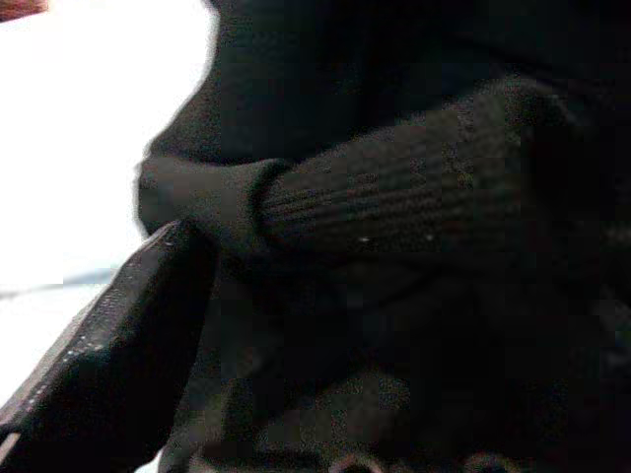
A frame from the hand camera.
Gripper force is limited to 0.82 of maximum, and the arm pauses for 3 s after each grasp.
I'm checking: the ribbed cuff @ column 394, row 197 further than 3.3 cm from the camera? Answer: yes
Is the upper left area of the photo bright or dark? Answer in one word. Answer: Bright
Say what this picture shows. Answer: A close-up of dark cloth with a ribbed band, with a black gripper finger against it and a bright white background on the left.
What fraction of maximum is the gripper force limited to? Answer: 0.82 of maximum
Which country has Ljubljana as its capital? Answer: Slovenia
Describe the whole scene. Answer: Dark fabric with a ribbed, cuff-like section fills most of the view. A black, pointed gripper finger reaches in from the lower left and meets the cloth. Behind it on the left is a bright white area, with a bit of red in the top corner.
